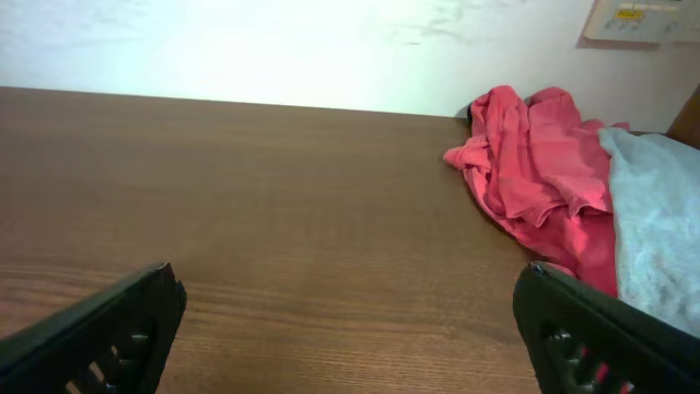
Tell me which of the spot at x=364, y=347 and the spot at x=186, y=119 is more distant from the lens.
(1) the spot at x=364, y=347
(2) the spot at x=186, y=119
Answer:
2
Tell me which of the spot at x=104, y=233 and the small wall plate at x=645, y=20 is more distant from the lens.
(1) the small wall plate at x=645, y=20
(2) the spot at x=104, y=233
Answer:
1
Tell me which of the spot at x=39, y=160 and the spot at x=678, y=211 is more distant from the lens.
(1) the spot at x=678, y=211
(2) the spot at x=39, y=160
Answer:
2
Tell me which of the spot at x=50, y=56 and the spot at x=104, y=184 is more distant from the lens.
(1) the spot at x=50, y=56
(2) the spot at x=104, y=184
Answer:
1
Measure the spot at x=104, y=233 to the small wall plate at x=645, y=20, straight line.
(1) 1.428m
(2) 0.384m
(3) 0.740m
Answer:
3
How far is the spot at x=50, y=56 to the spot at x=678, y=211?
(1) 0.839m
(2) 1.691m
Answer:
1
